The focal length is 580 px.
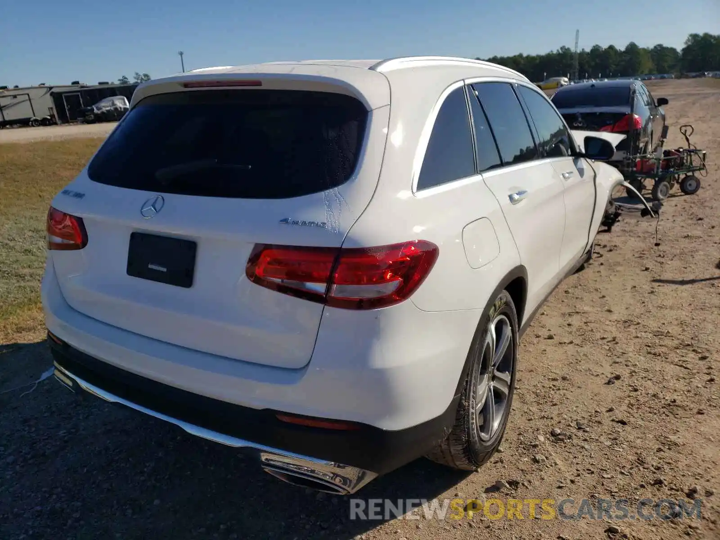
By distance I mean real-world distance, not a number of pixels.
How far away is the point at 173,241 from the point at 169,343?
0.41m

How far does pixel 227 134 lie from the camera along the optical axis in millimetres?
2420

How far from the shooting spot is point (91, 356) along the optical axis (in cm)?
254

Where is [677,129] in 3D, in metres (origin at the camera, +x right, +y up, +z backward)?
(10.88, 4.80, -19.72)

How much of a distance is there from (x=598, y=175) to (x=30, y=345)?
482 cm

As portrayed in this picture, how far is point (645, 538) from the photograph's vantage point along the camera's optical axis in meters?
2.47

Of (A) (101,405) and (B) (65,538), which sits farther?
(A) (101,405)

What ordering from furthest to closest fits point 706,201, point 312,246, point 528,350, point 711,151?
point 711,151 → point 706,201 → point 528,350 → point 312,246

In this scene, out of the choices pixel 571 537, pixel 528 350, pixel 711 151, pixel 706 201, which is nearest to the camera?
pixel 571 537

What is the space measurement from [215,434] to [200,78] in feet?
5.06

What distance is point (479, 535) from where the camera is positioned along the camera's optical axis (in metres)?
2.53

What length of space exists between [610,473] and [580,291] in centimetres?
281

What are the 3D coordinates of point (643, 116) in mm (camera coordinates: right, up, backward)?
(5009, 2705, -10156)

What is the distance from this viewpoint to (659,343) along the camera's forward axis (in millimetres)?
4246

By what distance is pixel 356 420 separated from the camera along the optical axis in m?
2.05

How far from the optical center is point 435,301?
2188mm

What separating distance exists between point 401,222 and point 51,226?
66.8 inches

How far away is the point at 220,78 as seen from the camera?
2.51 meters

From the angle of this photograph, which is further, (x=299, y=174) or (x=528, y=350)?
(x=528, y=350)

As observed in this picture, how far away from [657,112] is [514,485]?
39.6 ft

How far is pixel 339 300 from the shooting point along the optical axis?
200cm

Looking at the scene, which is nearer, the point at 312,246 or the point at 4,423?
the point at 312,246

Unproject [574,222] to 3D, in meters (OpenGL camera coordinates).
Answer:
(1.58, 0.35, -4.23)
